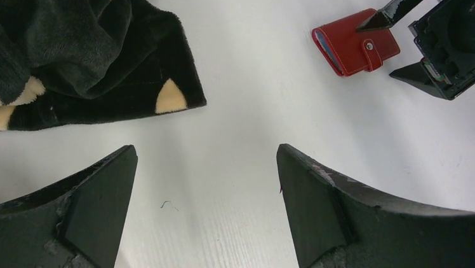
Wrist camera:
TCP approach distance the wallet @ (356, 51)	8in
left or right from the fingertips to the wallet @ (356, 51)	Right
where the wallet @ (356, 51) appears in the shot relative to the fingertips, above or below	Above
